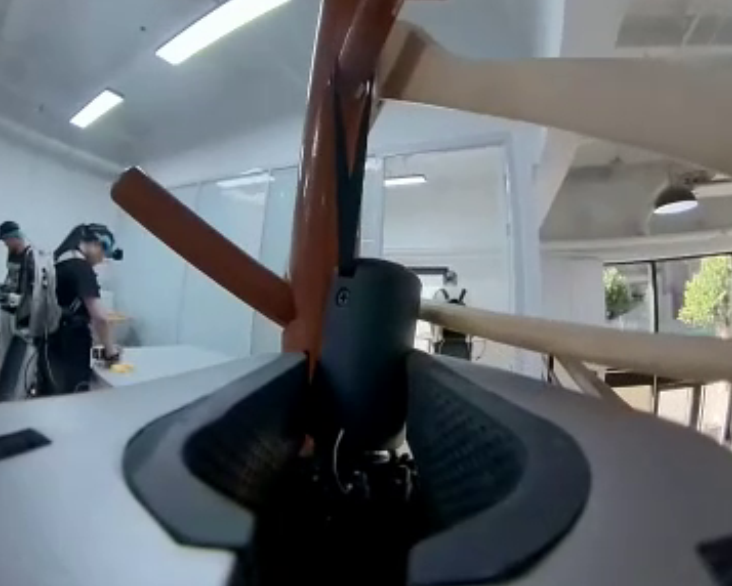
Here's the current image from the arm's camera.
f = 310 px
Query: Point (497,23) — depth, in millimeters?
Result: roughly 1819 mm
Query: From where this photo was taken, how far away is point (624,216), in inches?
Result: roughly 137.8 in
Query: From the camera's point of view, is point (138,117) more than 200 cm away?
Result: yes
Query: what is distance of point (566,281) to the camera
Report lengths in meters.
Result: roughly 4.110 m
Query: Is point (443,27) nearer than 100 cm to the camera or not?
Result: no
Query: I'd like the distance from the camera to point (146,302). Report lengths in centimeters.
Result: roughly 347.8 cm
